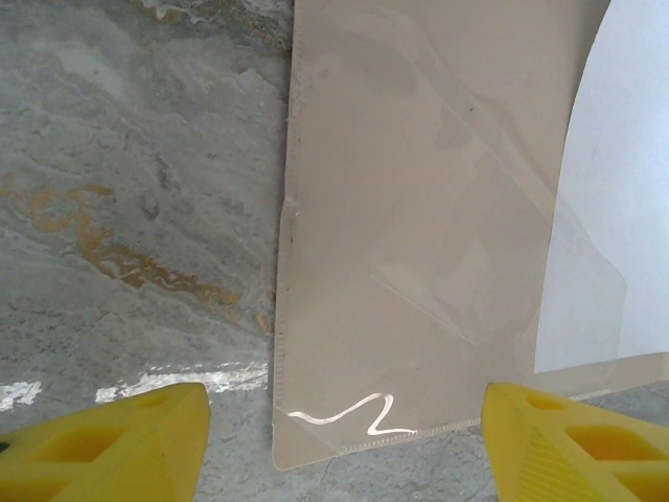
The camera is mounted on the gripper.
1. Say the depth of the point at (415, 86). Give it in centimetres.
Roughly 14.6 centimetres.
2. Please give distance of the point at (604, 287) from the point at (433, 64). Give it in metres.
That's roughly 0.149 metres.
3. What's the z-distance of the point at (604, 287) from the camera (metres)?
It's roughly 0.211 metres from the lens.
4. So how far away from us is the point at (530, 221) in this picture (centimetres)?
That's 18.1 centimetres.
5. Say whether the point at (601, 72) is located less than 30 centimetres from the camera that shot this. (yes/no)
Yes
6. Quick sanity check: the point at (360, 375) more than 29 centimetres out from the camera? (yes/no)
No
